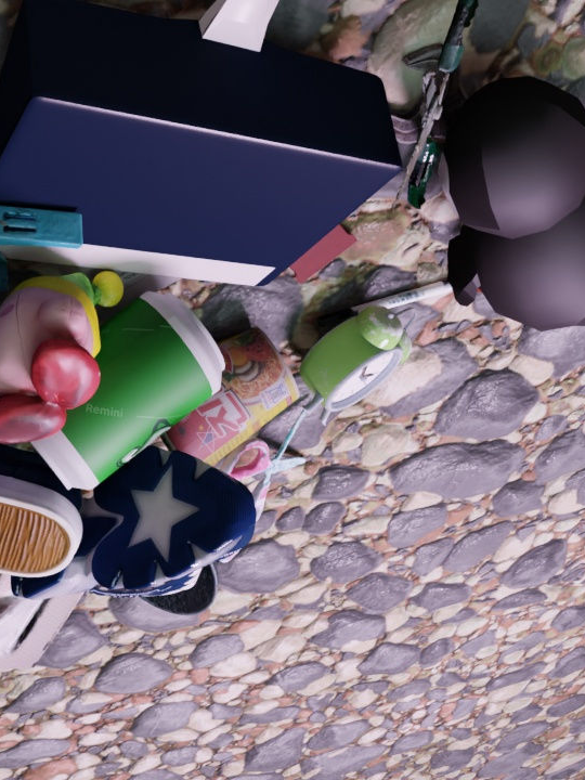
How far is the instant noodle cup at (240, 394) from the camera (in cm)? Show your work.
Edges: (170, 446), (278, 352)
Physical size parallel to the image plane ≈ 11.4 cm
Size in the image = sqrt((278 - 170)^2 + (446 - 352)^2) = 143 px
Focal length ≈ 990 px
Depth = focal length * physical size / size in the image = 990 * 11.4 / 143 = 78.9 cm
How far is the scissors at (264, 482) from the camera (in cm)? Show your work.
Edges: (312, 397), (215, 562)
Physical size parallel to the image plane ≈ 17.1 cm
Size in the image = sqrt((312 - 215)^2 + (562 - 397)^2) = 191 px
Depth = focal length * physical size / size in the image = 990 * 17.1 / 191 = 88.6 cm
